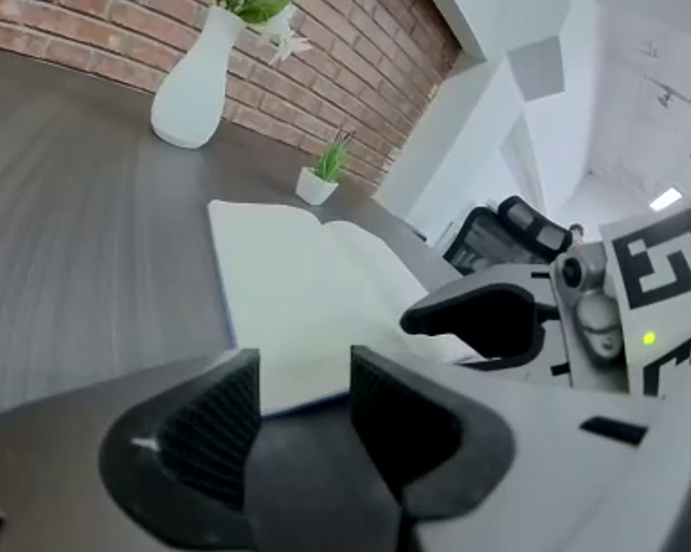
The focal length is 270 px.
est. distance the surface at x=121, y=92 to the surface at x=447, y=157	1.082 meters
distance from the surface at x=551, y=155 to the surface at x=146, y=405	3.006 meters
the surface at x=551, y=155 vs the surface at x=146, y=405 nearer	the surface at x=146, y=405
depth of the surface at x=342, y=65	0.671 meters
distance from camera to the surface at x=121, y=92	0.347 meters
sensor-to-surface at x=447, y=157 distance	0.998 meters
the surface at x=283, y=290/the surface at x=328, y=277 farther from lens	the surface at x=328, y=277
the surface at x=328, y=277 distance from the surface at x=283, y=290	0.061 meters
